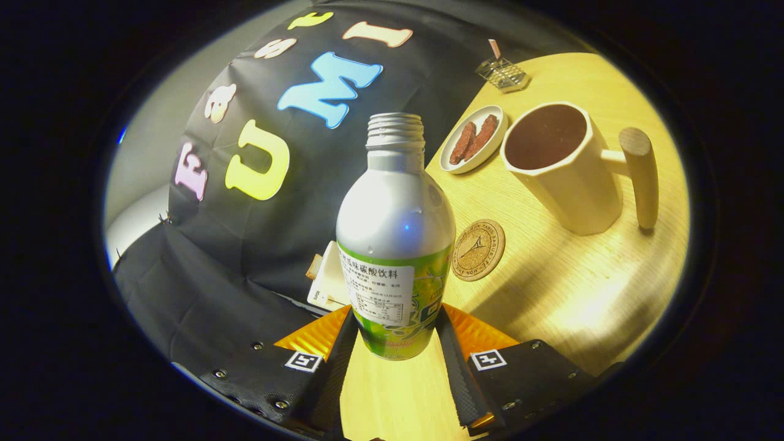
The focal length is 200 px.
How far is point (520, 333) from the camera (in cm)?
14.6
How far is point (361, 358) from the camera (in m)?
0.354
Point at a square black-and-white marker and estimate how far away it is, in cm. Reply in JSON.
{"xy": [304, 361], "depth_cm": 6.2}
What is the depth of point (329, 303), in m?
0.389
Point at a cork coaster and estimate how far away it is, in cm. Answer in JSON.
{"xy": [478, 250], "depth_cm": 26.4}
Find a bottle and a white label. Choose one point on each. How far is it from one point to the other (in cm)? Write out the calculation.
Bottle: pixel (395, 233), depth ~ 7.7 cm
White label: pixel (376, 294), depth ~ 9.1 cm
Gap across the image ~ 3.5 cm
Depth gap = 9.1 - 7.7 = 1.4 cm
Total distance = sqrt(gap across the image**2 + depth gap**2) = sqrt(3.5**2 + 1.4**2) = 3.8 cm
